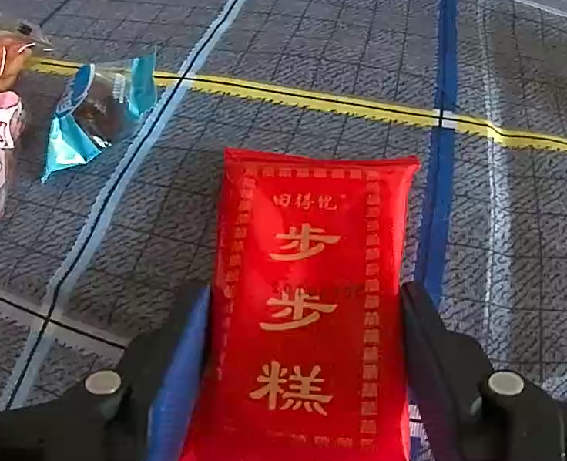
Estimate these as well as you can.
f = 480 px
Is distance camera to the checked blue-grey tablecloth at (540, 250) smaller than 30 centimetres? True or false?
True.
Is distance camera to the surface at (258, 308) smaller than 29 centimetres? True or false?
True.
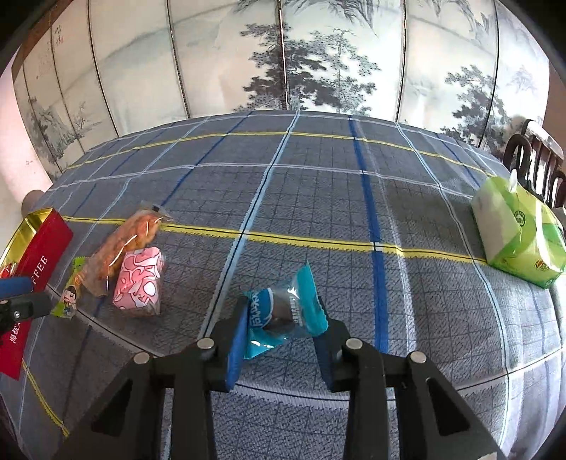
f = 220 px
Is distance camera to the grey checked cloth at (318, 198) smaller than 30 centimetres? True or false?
True.
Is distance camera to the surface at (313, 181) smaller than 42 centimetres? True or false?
True.
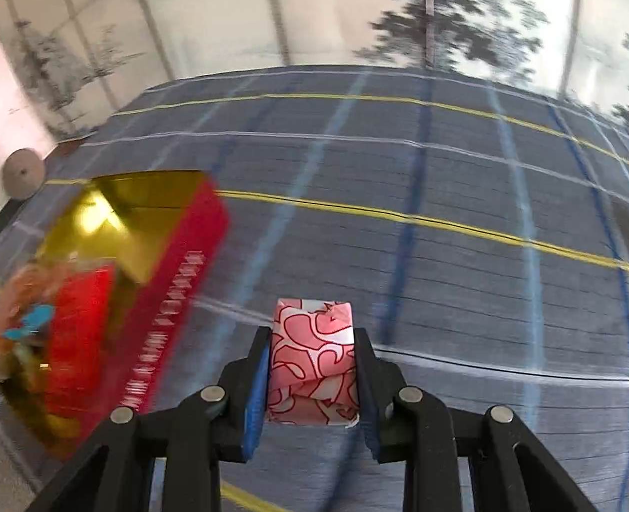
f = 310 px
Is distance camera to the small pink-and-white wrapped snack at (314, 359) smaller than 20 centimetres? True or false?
True.
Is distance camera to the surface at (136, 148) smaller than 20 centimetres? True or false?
False.
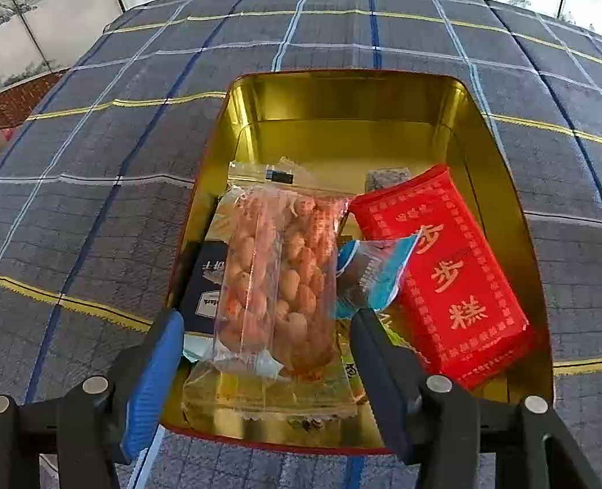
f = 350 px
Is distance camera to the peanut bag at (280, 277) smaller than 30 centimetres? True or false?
True.
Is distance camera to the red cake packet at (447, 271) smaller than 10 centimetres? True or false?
False.
